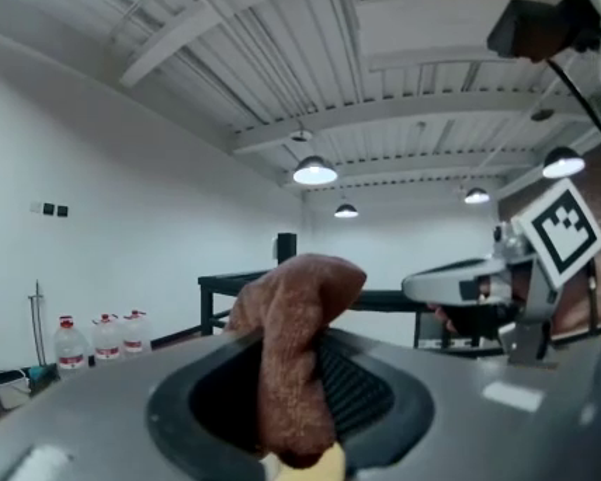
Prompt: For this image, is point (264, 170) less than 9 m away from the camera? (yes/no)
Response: yes

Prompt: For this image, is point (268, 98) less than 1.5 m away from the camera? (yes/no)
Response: no

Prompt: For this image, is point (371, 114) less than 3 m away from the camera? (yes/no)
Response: yes

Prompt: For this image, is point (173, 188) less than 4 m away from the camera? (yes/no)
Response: yes

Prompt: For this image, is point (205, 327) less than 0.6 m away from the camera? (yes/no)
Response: no

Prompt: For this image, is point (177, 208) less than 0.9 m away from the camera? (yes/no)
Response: no

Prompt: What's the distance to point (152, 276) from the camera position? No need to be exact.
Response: about 1.8 m

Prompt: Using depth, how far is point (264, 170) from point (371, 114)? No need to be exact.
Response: about 2.2 m

